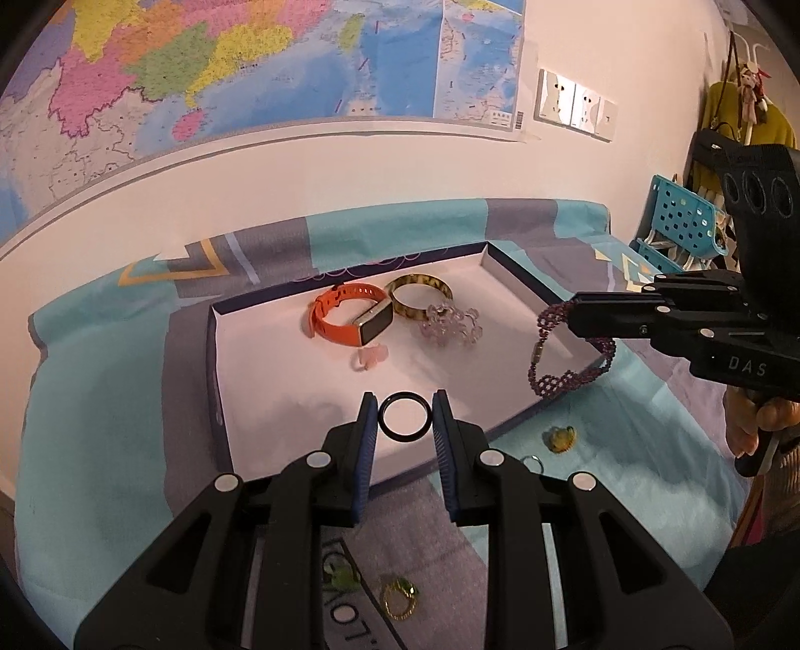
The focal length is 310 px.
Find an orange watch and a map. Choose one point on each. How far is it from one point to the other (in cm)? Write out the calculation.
Orange watch: at (376, 319), depth ≈ 24.2 cm
Map: at (279, 73), depth ≈ 21.1 cm
Difference in the image plane ≈ 26.4 cm
Depth difference = 24.2 − 21.1 = 3.1 cm
Straight-line distance = √(difference in the image plane² + depth difference²) = √(26.4² + 3.1²) = 26.6 cm
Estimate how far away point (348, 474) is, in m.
0.075
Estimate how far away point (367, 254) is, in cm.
36.9
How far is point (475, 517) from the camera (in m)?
0.065
